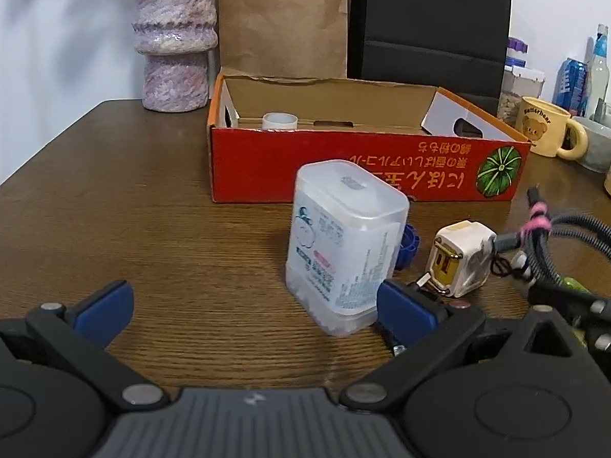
Measure the translucent white plastic bottle near (348, 215) for me, longest side.
9.7 cm

Distance from the brown paper bag near (282, 0) to the translucent white plastic bottle near (348, 215)?
47.1 cm

